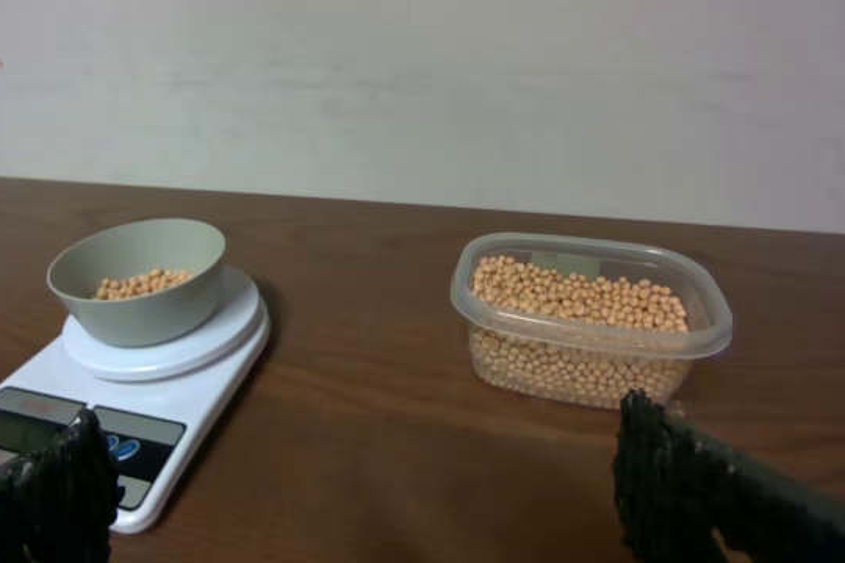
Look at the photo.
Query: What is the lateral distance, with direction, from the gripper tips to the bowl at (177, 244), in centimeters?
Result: 14.2 centimeters left, approximately.
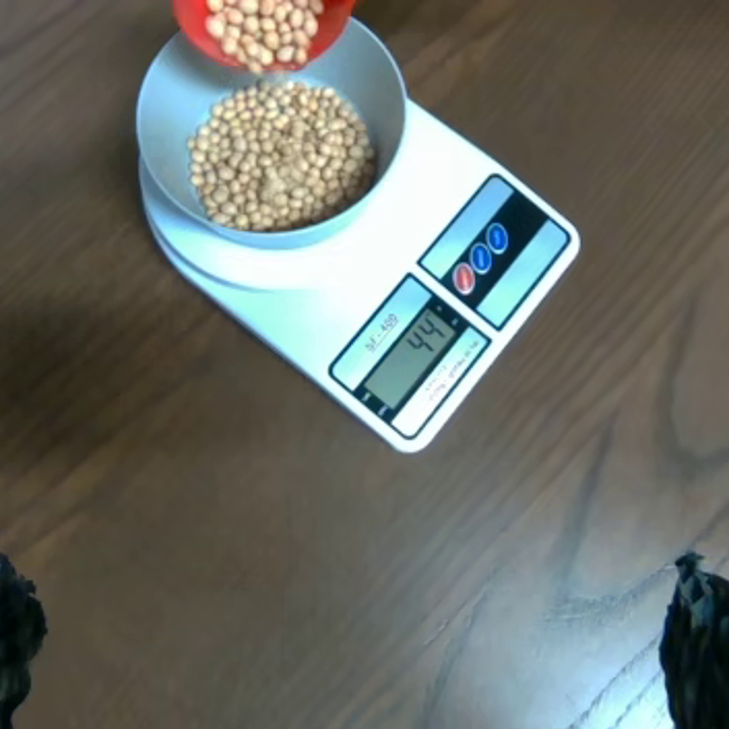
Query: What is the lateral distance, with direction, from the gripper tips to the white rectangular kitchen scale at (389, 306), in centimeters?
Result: 1.8 centimeters right, approximately.
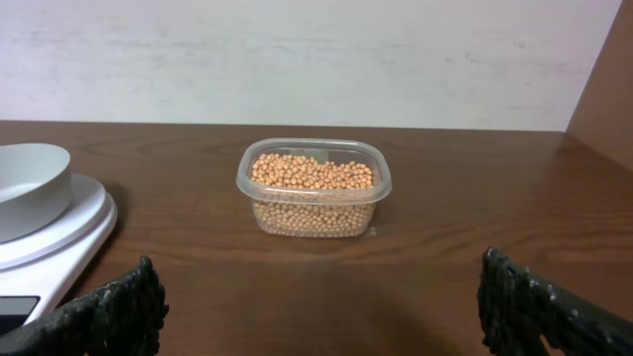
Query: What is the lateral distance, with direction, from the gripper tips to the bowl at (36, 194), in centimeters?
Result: 23.8 centimeters left, approximately.
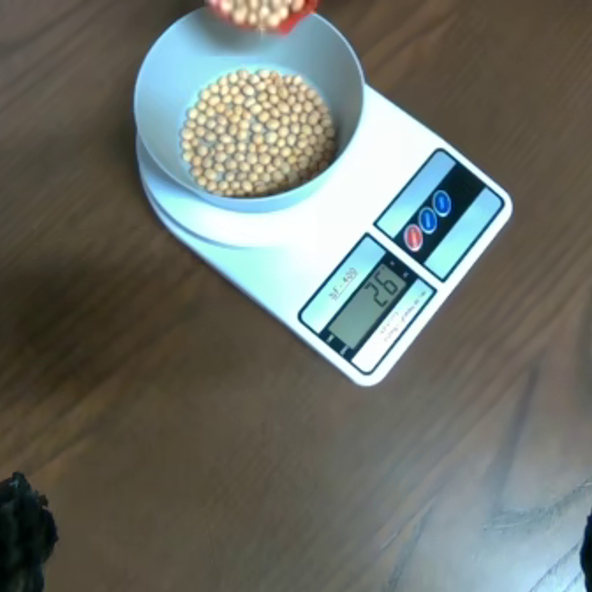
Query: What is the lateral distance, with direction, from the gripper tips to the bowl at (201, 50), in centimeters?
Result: 6.7 centimeters left, approximately.
